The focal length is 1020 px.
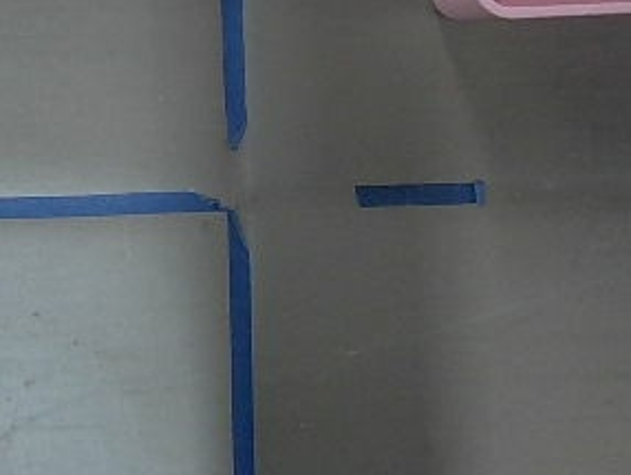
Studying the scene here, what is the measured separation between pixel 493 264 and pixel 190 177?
0.149 metres

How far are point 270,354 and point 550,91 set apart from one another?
181 mm

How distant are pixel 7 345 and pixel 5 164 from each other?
85 millimetres

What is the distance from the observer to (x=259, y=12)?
0.472m

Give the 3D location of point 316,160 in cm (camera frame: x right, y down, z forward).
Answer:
(0.0, -3.6, 48.3)

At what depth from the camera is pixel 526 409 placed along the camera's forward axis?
0.508 m

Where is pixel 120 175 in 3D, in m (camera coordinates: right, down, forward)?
(-0.091, -0.029, 0.474)

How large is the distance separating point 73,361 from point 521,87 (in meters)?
0.247

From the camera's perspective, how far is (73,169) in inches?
18.55

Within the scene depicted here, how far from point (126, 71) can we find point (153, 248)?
0.084 meters

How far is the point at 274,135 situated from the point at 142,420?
14.9 centimetres

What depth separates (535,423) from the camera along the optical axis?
50.9cm

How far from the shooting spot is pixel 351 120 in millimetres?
483

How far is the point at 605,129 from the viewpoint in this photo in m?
0.496

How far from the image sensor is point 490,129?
490 mm

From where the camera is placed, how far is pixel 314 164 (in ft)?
1.586

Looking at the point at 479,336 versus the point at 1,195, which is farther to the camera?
the point at 479,336

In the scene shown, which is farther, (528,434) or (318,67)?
(528,434)

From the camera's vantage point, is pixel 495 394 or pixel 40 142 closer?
pixel 40 142

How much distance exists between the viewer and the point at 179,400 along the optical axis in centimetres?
49.0

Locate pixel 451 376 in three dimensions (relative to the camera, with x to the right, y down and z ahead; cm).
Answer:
(6.4, 6.5, 50.2)
